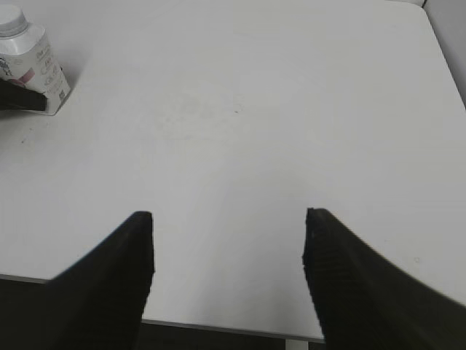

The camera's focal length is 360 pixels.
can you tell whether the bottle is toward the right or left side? Left.
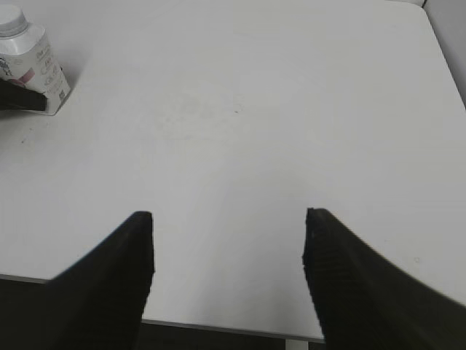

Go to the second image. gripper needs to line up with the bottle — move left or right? Left.
